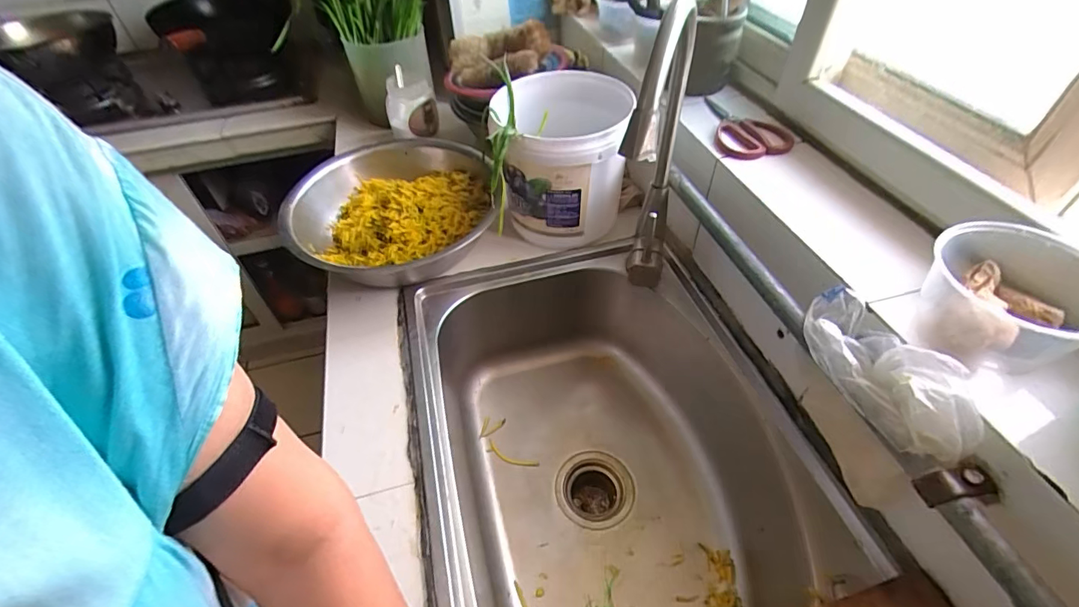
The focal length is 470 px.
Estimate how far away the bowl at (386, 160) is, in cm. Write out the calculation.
Edge pixels: (277, 214), (494, 214)
True size ~ 33.3 cm
Size in the image = 494 - 277 = 217 px
Distance = focal length * true size / size in the image = 470 * 33.3 / 217 = 72.1 cm
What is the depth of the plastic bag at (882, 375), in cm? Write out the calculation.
Edge pixels: (803, 319), (984, 437)
True size ~ 16.8 cm
Size in the image = sqrt((984 - 803)**2 + (437 - 319)**2) = 216 px
Distance = focal length * true size / size in the image = 470 * 16.8 / 216 = 36.6 cm
